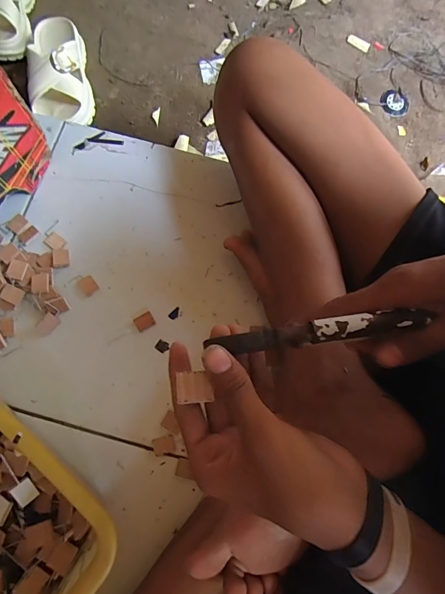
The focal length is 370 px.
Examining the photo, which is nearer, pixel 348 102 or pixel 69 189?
pixel 348 102

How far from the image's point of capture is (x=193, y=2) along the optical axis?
2.674 ft

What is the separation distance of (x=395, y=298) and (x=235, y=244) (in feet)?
0.787

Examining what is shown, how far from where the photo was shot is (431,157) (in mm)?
664

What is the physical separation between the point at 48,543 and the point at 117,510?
0.251 feet

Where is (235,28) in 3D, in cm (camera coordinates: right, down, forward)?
(2.8, -56.4, 78.4)

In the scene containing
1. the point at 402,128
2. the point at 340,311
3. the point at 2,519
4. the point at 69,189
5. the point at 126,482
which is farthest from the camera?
the point at 402,128

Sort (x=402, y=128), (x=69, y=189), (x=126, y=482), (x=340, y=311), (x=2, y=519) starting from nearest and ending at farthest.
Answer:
(x=340, y=311)
(x=2, y=519)
(x=126, y=482)
(x=69, y=189)
(x=402, y=128)

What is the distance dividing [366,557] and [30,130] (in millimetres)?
542

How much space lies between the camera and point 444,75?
687 millimetres

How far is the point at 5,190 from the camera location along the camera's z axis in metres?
0.468

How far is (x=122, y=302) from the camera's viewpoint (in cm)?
48.0

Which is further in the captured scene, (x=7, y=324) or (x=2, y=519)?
(x=7, y=324)

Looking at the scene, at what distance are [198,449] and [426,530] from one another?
155mm

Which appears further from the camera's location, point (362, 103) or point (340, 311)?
point (362, 103)

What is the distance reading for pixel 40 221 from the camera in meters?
0.503

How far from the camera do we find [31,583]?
0.348 meters

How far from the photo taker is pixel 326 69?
0.700 metres

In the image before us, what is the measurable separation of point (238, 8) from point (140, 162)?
54.0 cm

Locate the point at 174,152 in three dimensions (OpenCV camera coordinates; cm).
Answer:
(-7.0, -21.0, 54.0)

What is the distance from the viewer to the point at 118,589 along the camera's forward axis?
39.8 cm

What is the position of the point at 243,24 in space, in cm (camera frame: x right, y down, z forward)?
(4.4, -58.3, 79.8)

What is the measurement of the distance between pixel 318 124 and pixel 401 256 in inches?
6.49
